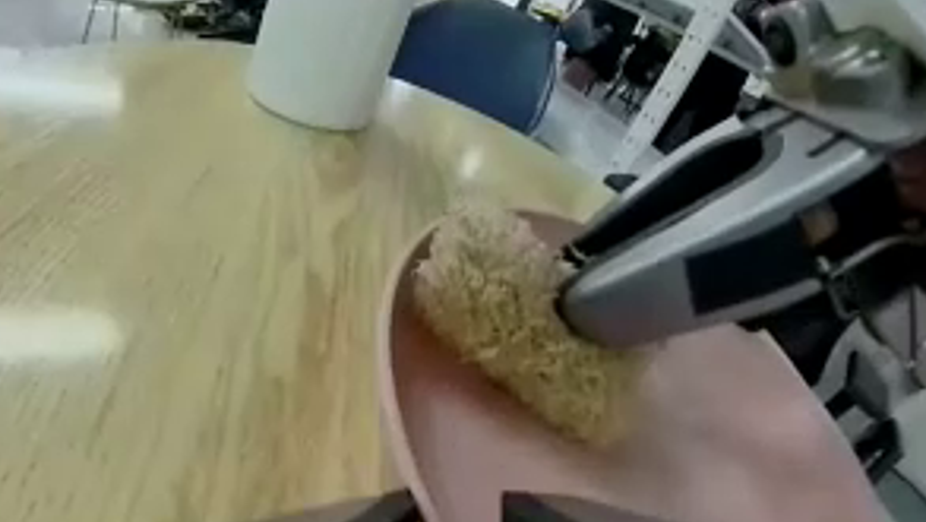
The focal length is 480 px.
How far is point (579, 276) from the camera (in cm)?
15.1
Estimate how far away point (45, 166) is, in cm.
17.1
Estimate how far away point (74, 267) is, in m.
0.14
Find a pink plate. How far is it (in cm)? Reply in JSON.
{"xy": [731, 450], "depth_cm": 20.0}
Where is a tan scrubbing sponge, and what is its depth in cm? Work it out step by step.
Pixel: (488, 283)
Endpoints: (434, 239), (629, 414)
Apparent size = sqrt((629 - 434)**2 + (414 - 239)**2) = 262 px
Real size ~ 9.3 cm
Depth = focal length * real size / apparent size = 480 * 9.3 / 262 = 17.0 cm
